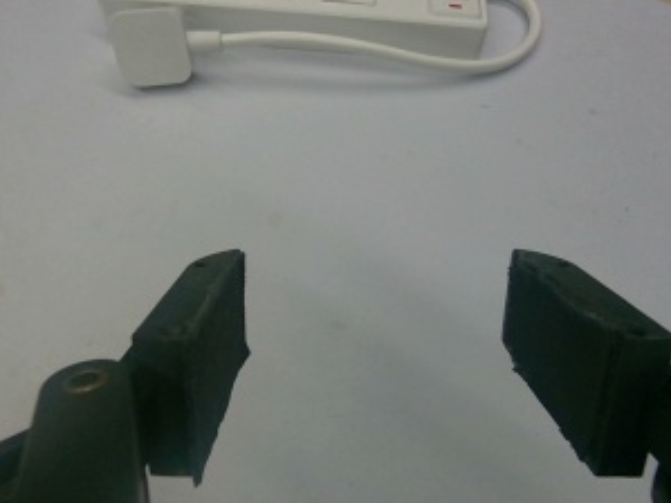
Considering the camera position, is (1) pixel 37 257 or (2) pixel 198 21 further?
(2) pixel 198 21

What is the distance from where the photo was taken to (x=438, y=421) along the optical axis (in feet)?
0.61

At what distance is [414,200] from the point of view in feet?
0.76

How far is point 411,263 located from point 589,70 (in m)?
0.17

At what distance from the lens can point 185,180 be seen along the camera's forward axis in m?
0.23

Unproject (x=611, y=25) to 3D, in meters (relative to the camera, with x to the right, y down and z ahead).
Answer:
(0.171, -0.140, 0.302)

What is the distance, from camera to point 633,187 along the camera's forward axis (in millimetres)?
243

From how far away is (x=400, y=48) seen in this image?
10.78 inches

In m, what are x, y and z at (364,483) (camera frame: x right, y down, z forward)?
(0.010, 0.083, 0.173)

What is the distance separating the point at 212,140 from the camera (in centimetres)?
24.6

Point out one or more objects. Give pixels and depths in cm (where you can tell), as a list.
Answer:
- plug (146, 46): 24.3 cm
- power strip (328, 7)

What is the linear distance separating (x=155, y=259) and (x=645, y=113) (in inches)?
10.51

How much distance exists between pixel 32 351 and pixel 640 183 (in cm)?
28.8

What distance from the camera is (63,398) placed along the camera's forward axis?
62 millimetres

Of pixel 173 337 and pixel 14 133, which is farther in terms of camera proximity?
pixel 14 133

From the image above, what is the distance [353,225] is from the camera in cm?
22.5

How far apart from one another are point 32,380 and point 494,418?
178 mm
